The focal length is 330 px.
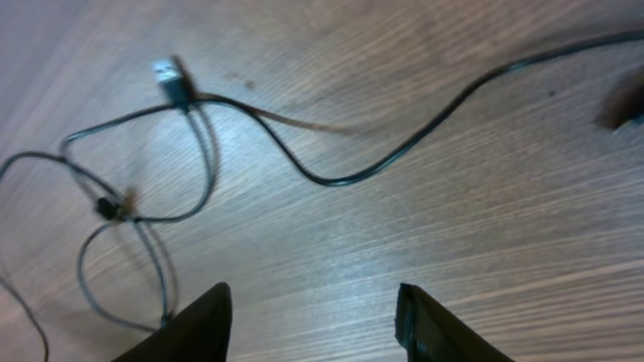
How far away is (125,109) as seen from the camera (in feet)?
0.753

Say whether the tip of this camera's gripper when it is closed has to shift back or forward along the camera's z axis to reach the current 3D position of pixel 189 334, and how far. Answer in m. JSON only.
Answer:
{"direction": "back", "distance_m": 0.030}

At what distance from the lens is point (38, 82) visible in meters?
0.250

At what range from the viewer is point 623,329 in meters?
0.169

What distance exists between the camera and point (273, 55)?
179 millimetres

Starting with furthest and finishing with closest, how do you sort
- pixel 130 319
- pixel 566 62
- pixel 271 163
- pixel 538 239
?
pixel 130 319, pixel 271 163, pixel 538 239, pixel 566 62

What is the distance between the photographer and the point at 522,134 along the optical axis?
0.497 ft

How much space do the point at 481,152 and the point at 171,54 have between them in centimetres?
18.7

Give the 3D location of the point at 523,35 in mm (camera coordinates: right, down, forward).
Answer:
(87, -62, 138)

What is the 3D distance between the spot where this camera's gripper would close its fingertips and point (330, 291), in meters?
0.140

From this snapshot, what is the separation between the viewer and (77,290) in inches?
13.75

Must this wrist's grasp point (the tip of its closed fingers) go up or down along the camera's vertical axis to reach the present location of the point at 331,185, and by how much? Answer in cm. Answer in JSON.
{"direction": "up", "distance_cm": 3.2}

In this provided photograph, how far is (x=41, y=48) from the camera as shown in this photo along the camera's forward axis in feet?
0.774

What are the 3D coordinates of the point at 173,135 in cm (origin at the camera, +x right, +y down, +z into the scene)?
(-10.0, -3.1, 22.4)

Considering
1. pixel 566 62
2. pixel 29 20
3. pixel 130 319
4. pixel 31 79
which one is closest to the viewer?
pixel 566 62

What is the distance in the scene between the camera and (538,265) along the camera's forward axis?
172 millimetres

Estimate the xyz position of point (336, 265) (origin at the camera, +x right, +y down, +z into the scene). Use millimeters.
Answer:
(12, 57, 217)

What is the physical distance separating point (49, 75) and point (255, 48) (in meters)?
0.179

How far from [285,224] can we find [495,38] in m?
0.156

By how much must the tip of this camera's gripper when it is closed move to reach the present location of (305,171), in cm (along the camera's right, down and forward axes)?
(-0.8, -4.0, 10.4)

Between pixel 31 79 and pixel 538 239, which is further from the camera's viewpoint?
pixel 31 79

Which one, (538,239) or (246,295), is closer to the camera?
(538,239)

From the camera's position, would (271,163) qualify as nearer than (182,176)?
Yes

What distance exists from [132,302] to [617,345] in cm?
37.6

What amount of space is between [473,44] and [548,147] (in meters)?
0.059

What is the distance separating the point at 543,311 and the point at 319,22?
198 mm

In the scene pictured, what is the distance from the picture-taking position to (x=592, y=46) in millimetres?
131
